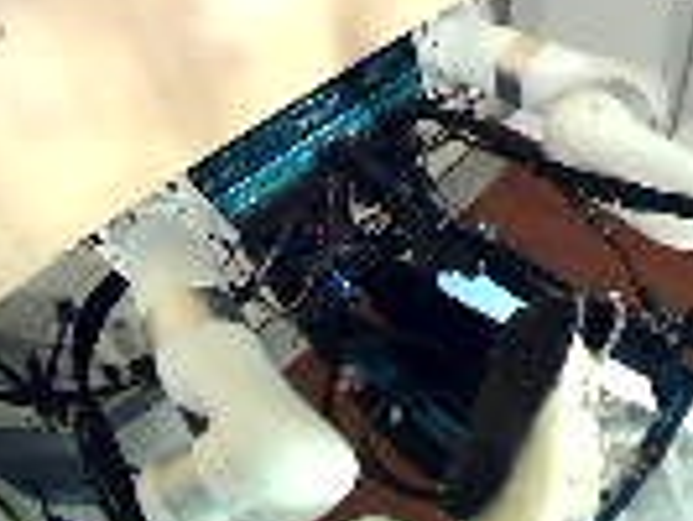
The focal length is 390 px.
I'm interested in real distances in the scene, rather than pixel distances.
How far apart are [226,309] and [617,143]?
367 mm

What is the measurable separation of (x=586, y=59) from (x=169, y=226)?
0.48 m

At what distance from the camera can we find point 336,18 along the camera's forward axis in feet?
1.13

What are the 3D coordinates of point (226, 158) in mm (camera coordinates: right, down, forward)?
(-138, -103, 464)

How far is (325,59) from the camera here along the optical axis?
37.3cm

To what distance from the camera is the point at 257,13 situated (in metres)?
0.31

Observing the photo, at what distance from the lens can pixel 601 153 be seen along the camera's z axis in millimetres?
285

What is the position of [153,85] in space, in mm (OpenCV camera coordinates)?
(-168, -121, 313)

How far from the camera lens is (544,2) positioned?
3.645ft

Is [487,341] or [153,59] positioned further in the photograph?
[487,341]

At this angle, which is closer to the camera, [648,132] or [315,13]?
[648,132]

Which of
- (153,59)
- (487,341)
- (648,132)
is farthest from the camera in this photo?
(487,341)

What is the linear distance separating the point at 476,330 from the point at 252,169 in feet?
2.20

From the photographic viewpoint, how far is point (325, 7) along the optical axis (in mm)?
331

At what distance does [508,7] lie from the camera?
4.211ft

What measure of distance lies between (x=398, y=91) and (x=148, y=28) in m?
0.33

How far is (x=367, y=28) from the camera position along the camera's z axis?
368 mm

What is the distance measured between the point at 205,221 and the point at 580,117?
407 millimetres

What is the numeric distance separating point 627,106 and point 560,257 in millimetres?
1351

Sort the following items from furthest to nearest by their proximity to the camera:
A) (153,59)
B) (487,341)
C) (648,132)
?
(487,341)
(153,59)
(648,132)

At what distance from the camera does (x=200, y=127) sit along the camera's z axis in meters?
0.36

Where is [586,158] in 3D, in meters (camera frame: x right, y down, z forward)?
(0.201, -0.071, 0.298)
